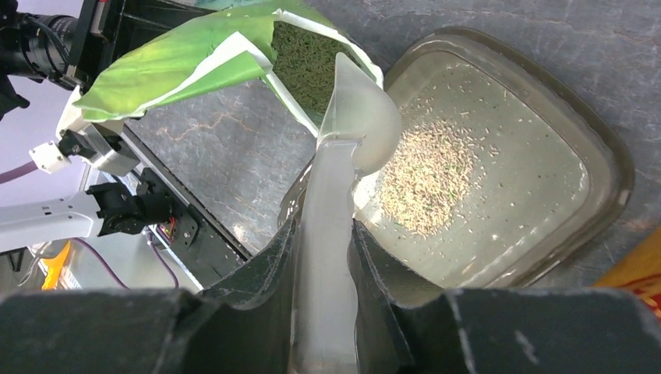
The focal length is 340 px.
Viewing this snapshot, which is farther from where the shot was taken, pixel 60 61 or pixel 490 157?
pixel 490 157

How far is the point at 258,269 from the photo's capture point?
91mm

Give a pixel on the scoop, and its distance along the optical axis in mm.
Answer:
(355,125), 181 mm

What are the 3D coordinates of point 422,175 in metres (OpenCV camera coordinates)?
(0.117, -0.015, 0.421)

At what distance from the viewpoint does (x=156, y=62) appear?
0.220 m

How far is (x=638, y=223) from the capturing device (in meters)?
0.330

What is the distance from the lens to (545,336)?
3.1 centimetres

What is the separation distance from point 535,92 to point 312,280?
1.002 feet

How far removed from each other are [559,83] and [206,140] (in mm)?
544

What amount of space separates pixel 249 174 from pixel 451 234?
1.117 ft

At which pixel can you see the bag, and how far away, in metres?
[304,54], 0.225 metres

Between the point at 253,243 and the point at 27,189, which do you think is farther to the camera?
the point at 27,189

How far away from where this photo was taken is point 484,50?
0.292 meters

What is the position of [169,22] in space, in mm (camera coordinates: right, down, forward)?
(-142, -148, 296)

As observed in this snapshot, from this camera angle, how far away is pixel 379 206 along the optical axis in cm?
45.9

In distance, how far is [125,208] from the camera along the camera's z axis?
22.58 inches

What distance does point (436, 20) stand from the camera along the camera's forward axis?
16.10 inches

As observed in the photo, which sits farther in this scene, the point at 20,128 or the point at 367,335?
the point at 20,128

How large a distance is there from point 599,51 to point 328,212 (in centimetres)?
36.5
